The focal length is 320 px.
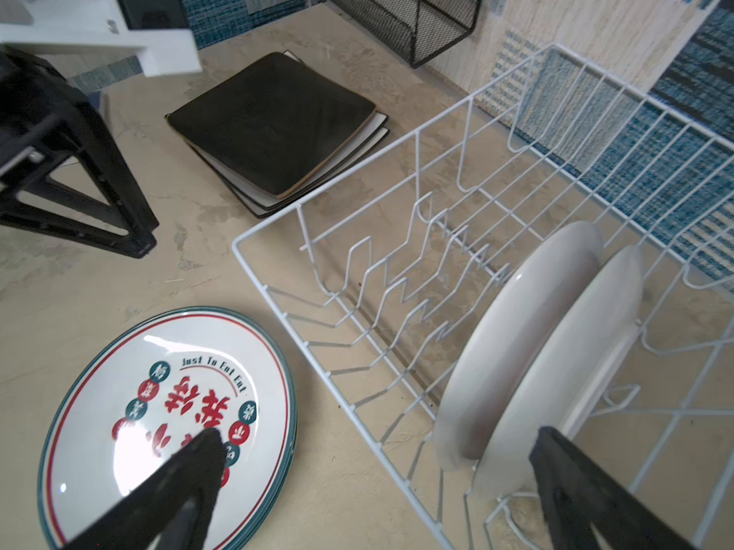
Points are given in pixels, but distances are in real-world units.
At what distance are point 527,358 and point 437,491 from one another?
17.2 centimetres

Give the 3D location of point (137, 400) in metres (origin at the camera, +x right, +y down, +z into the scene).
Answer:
(-0.208, 0.107, 0.302)

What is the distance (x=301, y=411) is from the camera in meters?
0.31

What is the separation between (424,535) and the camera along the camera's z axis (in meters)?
0.27

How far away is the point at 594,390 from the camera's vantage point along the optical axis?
0.574 feet

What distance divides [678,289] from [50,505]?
63.8 centimetres

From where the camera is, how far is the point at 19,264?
0.38 meters

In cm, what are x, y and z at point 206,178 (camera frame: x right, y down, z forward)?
(-21.2, -12.0, 43.4)

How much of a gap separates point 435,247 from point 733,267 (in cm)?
36.8

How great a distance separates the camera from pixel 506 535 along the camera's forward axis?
268 mm

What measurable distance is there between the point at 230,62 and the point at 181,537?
2.100ft

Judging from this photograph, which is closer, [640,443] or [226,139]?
[640,443]

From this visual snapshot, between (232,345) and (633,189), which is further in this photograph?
(633,189)

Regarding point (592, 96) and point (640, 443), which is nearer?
point (640, 443)

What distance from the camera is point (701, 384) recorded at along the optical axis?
1.051ft

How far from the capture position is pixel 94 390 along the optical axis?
0.30 meters

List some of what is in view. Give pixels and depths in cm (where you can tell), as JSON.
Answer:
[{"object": "black square plate", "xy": [274, 121], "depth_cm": 42.3}, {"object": "white wire dish rack", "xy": [274, 294]}]

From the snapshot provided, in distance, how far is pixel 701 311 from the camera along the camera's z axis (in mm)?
355
